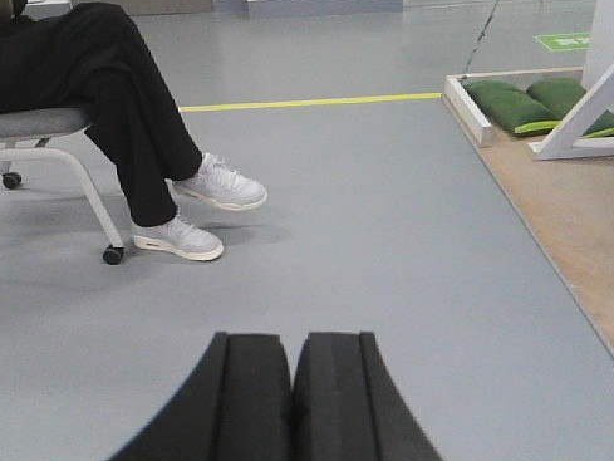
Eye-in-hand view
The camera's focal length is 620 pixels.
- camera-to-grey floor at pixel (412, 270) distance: 5.3 ft
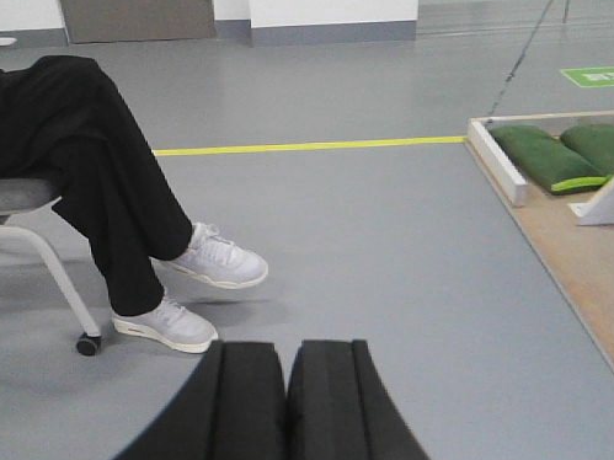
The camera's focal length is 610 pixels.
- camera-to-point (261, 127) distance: 8.5 ft
